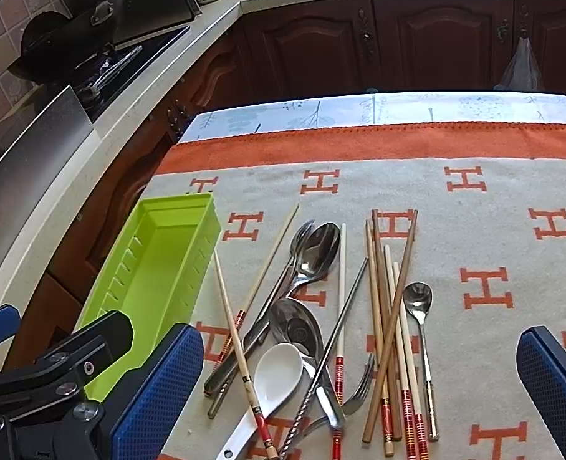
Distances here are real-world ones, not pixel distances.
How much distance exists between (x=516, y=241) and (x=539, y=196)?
7.5 cm

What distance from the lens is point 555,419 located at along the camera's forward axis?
0.241 feet

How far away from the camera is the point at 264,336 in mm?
353

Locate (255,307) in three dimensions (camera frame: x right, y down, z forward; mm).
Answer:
(-28, 77, 379)

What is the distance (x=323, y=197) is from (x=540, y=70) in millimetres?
829

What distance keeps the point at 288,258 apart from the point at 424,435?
225mm

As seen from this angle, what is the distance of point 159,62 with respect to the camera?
0.705m

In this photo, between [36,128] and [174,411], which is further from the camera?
[36,128]

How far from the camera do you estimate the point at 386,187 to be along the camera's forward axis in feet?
1.423

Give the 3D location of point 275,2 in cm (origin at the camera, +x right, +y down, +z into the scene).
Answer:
(-4.4, -59.4, 88.4)

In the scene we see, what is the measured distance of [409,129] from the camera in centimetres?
49.0

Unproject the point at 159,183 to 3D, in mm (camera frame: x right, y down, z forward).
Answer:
(-196, -70, 578)

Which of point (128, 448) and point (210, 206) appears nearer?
point (128, 448)

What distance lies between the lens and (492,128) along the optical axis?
451 millimetres

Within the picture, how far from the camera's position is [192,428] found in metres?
0.311

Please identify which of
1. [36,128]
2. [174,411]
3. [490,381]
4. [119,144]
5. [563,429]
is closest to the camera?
[563,429]

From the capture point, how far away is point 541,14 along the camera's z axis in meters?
0.690

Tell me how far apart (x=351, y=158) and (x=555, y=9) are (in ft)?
2.498

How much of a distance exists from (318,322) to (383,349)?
69 millimetres

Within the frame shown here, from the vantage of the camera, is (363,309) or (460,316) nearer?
(460,316)

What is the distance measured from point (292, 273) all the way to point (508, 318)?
8.39 inches

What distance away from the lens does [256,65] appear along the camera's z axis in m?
1.051

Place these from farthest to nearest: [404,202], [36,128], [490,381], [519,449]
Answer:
1. [36,128]
2. [404,202]
3. [490,381]
4. [519,449]
